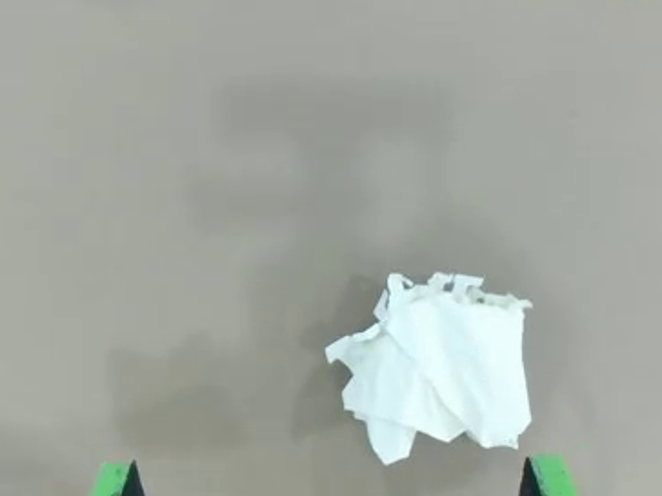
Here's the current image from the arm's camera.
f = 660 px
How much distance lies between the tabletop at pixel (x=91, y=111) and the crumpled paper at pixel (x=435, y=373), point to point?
They're about 15 centimetres apart.
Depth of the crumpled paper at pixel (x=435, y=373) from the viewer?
About 20 centimetres.
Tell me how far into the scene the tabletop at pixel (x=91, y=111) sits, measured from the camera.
I'd estimate 22 centimetres.
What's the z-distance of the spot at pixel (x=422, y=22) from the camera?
The camera is 22 centimetres from the spot at pixel (x=422, y=22).
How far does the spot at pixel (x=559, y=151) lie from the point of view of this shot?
Around 22 centimetres.
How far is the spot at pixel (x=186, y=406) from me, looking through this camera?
The spot at pixel (x=186, y=406) sits about 23 centimetres away.
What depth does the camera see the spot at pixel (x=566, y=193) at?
22 centimetres from the camera.
